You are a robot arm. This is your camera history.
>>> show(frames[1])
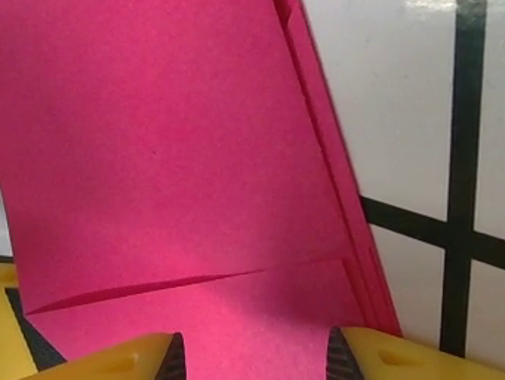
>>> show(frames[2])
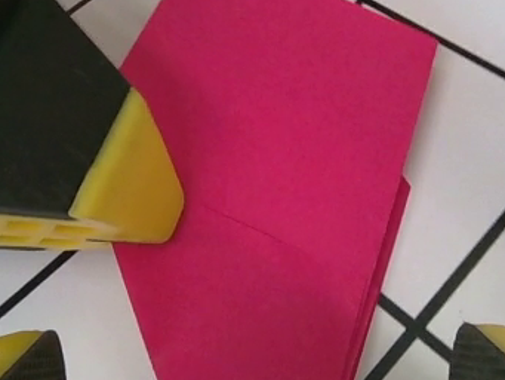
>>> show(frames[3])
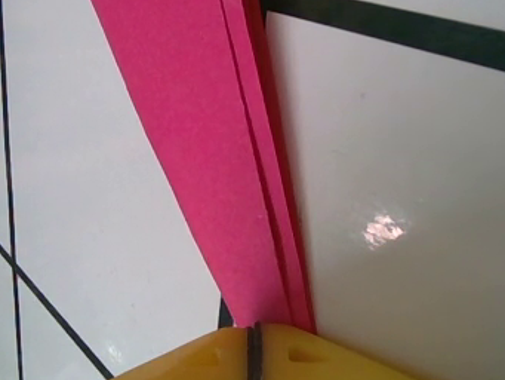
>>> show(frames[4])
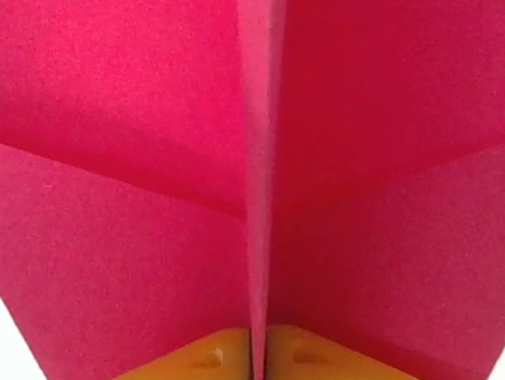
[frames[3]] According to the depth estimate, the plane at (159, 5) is 9 cm from the camera.
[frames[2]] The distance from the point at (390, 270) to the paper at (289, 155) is 5 cm.
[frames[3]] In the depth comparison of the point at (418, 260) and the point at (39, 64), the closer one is the point at (418, 260).
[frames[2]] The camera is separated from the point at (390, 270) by 19 cm.
